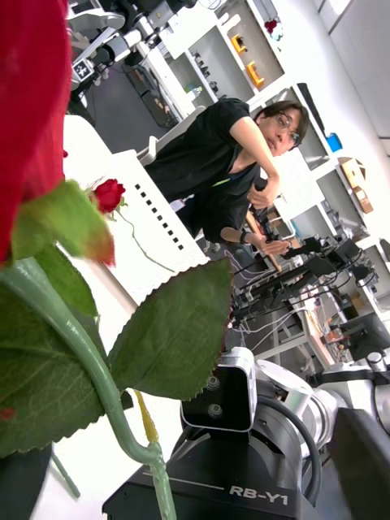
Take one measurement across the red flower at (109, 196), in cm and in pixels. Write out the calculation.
True size ≈ 6.0 cm
Endpoints: (98, 185), (118, 205)
Size in pixels = √((118 - 98)² + (205 - 185)²) = 28 px
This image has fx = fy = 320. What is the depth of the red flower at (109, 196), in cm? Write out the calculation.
Depth = focal length · true size / size in pixels = 320 · 6.0 / 28 = 68.6 cm
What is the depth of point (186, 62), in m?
4.279
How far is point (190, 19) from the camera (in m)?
3.650
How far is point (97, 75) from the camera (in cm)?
182.7
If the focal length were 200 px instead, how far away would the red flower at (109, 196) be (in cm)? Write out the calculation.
Depth = focal length · true size / size in pixels = 200 · 6.0 / 28 = 42.9 cm
